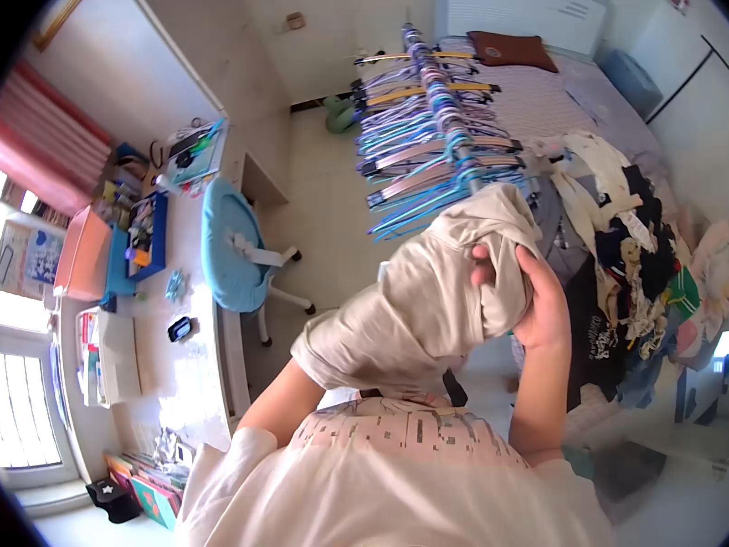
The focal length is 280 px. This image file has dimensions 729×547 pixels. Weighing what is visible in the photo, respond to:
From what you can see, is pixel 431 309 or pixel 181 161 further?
pixel 181 161

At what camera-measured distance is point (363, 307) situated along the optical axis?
284mm

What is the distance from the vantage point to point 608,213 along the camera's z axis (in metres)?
0.611

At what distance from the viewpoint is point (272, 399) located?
328mm

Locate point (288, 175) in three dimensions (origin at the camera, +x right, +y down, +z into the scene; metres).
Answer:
(-0.432, -0.545, 1.464)

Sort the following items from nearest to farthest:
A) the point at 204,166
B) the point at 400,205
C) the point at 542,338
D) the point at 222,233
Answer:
1. the point at 542,338
2. the point at 400,205
3. the point at 222,233
4. the point at 204,166

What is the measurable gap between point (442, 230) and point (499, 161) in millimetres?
370

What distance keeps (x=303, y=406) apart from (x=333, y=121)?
1.551m

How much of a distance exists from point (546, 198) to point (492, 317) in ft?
2.384

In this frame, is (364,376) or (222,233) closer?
(364,376)

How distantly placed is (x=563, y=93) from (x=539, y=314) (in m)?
1.370

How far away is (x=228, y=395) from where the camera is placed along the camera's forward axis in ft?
2.308

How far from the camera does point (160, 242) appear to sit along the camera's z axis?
79.2cm

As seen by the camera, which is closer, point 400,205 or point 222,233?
point 400,205

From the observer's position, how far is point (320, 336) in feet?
1.008

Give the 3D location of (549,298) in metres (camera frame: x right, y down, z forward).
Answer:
(0.180, 0.024, 0.230)

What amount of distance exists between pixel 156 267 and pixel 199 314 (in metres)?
0.262

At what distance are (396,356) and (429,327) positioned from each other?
0.168 feet

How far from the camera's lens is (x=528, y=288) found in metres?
0.255

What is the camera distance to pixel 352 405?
0.374m

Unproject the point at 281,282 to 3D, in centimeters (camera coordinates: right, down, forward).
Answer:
(-44.5, 4.5, 146.8)

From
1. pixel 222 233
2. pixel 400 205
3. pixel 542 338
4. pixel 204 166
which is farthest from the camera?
pixel 204 166

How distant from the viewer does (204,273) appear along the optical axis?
63.5 cm
